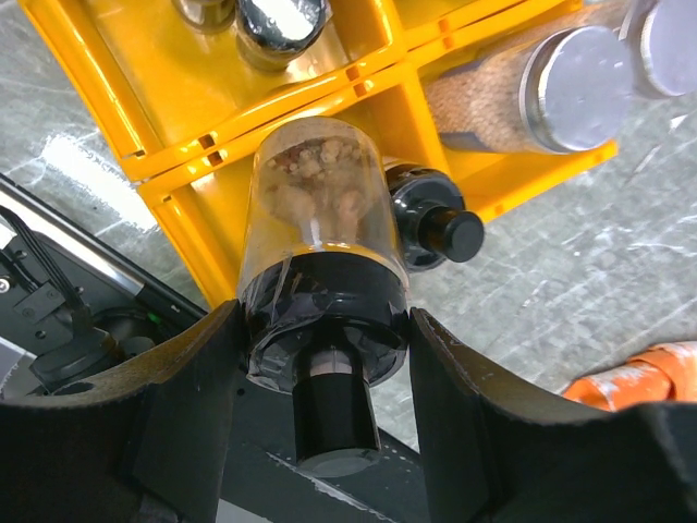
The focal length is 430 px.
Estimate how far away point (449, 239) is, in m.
0.20
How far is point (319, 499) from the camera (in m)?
0.40
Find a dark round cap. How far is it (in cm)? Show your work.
Position in the image: (451, 233)
Edge pixels: (420, 229), (483, 240)
Span in pixels = sqrt((483 - 420)^2 + (240 - 229)^2) = 64 px
Actual span ≈ 3.1 cm
Distance from the camera = focal length * actual span / span in pixels = 430 * 3.1 / 64 = 20.8 cm
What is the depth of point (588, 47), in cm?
19.5
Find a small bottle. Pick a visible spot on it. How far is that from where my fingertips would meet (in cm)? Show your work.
Where the fingertips would meet: at (330, 315), depth ≈ 14.9 cm
Small bottle: at (552, 95), depth ≈ 19.8 cm
Ahead = object depth - fingertip depth = 19.8 - 14.9 = 4.9 cm
Right of the fingertips ≈ 10.2 cm
Down from the fingertips ≈ -9.7 cm
Total distance = sqrt(ahead^2 + right^2 + down^2) = sqrt(4.9^2 + 10.2^2 + (-9.7)^2) = 14.9 cm
